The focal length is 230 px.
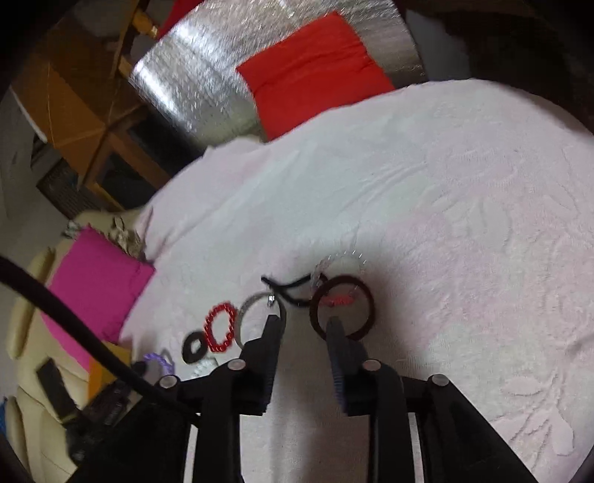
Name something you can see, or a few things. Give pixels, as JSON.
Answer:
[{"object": "dark bangle", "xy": [342, 308]}]

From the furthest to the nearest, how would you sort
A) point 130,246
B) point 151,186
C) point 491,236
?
point 151,186, point 130,246, point 491,236

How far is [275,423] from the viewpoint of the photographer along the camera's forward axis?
5.84 inches

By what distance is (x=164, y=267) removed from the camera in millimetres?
468

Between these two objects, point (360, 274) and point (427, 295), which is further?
point (360, 274)

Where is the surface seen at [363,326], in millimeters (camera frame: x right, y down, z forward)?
(45, 47, 158)

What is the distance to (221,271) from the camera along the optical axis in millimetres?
300

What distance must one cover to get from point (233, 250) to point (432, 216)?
25.0 cm

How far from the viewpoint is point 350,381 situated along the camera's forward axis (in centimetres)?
7.4

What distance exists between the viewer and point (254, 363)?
0.274ft

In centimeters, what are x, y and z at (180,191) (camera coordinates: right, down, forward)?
(-32.1, -18.6, 52.7)

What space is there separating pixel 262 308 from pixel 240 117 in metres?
0.850

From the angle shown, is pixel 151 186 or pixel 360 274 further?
pixel 151 186

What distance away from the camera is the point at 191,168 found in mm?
556

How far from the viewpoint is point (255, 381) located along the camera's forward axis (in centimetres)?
7.7

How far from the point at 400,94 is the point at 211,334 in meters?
0.549

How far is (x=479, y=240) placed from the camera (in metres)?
0.140

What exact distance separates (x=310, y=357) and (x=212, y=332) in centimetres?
14.0
